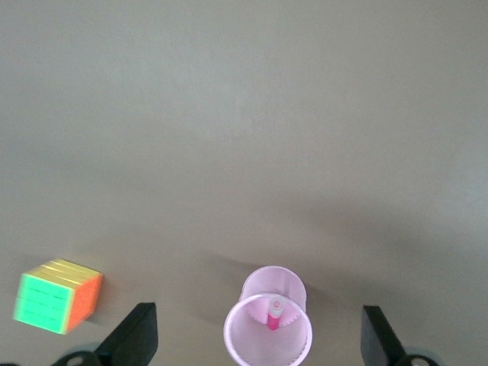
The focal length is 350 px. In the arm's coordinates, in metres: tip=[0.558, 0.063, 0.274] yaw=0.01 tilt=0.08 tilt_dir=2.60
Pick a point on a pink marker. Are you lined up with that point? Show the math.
Pink marker: at (274, 315)
Where the gripper would land: (288, 233)
Gap right in the image ≈ -0.020 m
Gap up in the image ≈ -0.102 m
Image right, in the arm's axes = (cos(yaw), sin(yaw)) = (cos(0.01), sin(0.01)) = (1.000, 0.010)
Image up, in the arm's axes = (-sin(yaw), cos(yaw)) = (-0.010, 1.000)
Move = gap right × image right + gap up × image up = -0.020 × (1.000, 0.010) + (-0.102) × (-0.010, 1.000) = (-0.019, -0.102) m
Goal = tip + move = (0.558, 0.063) + (-0.019, -0.102) = (0.539, -0.039) m
Distance to move = √((-0.019)² + (-0.102)²) = 0.104 m
Lined up (within 0.02 m)? 0.104 ≥ 0.02, so no
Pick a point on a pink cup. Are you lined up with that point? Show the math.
Pink cup: at (268, 335)
Where the gripper would land: (288, 233)
Gap right in the image ≈ -0.027 m
Gap up in the image ≈ -0.125 m
Image right, in the arm's axes = (cos(yaw), sin(yaw)) = (cos(0.01), sin(0.01)) = (1.000, 0.010)
Image up, in the arm's axes = (-sin(yaw), cos(yaw)) = (-0.010, 1.000)
Move = gap right × image right + gap up × image up = -0.027 × (1.000, 0.010) + (-0.125) × (-0.010, 1.000) = (-0.026, -0.125) m
Goal = tip + move = (0.558, 0.063) + (-0.026, -0.125) = (0.532, -0.062) m
Distance to move = √((-0.026)² + (-0.125)²) = 0.128 m
Lined up (within 0.02 m)? 0.128 ≥ 0.02, so no
